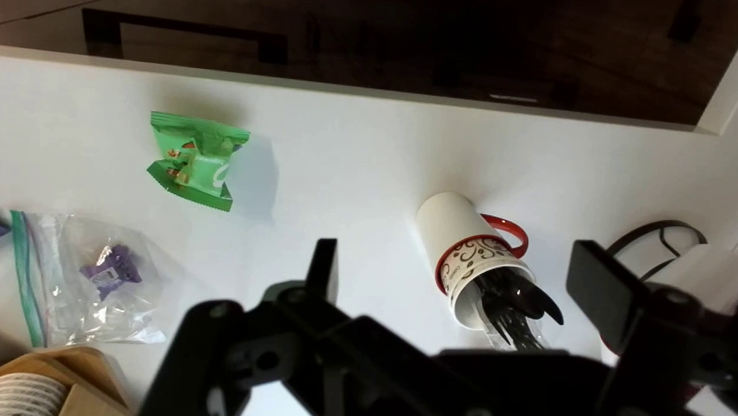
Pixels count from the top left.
The spot at pixel (192, 94) is it farther from camera than the spot at pixel (305, 211)? Return JSON.
Answer:
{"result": false}
how far away is the plastic bag at (112, 278) from the camera in this shot
Measure in inches. Return JSON.
Answer:
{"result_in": 19.0}
For this image, determine the depth of the spot at pixel (356, 351). Measure in inches. Return JSON.
Answer:
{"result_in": 3.4}
Please tell me whether the spot at pixel (648, 47) or the spot at pixel (488, 114) is farther from the camera. Return JSON.
Answer:
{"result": "spot at pixel (648, 47)"}
Find the distance between the spot at pixel (410, 305) and the camera. Measure in inches. Return JSON.
Answer:
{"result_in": 24.3}
What depth would a depth sensor at the camera report for the spot at pixel (606, 160), in inches? Return JSON.
Answer:
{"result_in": 21.3}
